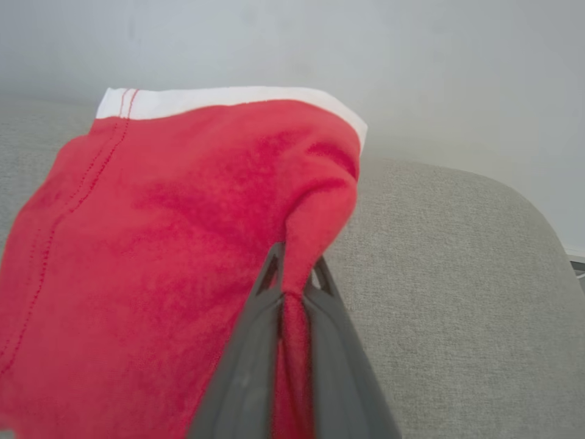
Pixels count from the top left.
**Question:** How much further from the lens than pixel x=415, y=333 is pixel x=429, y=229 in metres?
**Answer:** 0.045 m.

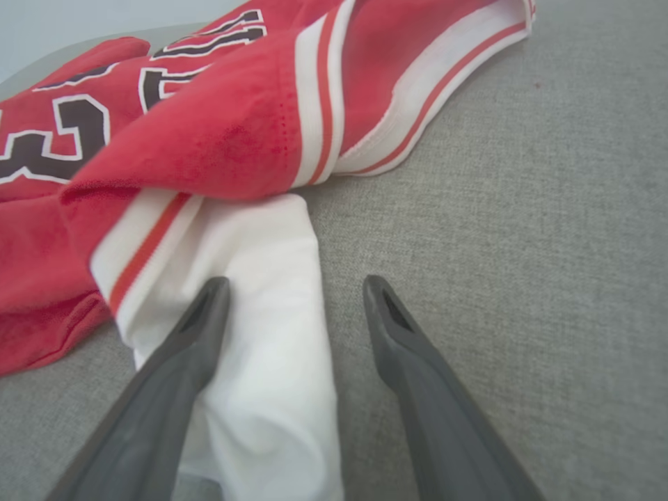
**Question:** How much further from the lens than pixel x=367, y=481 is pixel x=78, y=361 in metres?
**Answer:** 0.029 m.

